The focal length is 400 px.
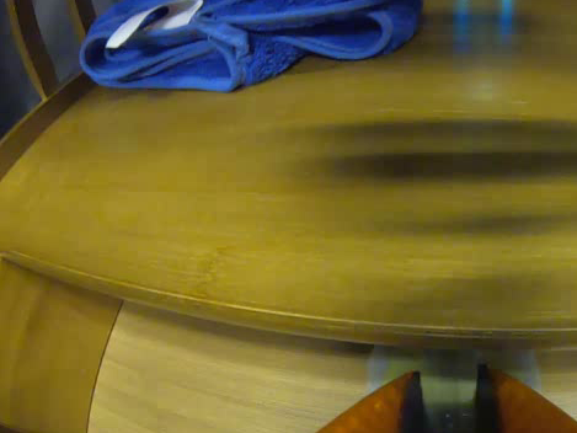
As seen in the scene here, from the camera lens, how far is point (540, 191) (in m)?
0.09

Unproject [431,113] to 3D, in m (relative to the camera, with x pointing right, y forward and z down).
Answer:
(0.045, 0.122, -0.039)

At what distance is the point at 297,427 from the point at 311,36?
195 millimetres

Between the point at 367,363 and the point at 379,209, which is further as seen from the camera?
the point at 367,363

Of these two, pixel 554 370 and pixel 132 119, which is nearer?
pixel 554 370

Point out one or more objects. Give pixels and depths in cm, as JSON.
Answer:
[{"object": "drawer", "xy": [223, 399], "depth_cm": 18.3}, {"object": "countertop", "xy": [459, 251], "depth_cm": 8.2}]

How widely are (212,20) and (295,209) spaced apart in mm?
107

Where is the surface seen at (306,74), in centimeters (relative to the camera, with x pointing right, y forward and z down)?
(0.4, 16.7, -7.0)

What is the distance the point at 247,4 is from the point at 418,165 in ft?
0.37

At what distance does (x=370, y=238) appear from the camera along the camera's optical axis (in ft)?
0.30

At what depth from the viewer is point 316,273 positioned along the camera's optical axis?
0.09 m

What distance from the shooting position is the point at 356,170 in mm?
111

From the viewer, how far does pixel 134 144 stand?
0.550 feet

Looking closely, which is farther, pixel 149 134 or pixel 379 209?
pixel 149 134

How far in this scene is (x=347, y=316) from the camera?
8.2cm

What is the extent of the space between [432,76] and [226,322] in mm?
123

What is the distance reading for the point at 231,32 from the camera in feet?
0.48

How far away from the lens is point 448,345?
0.08 metres
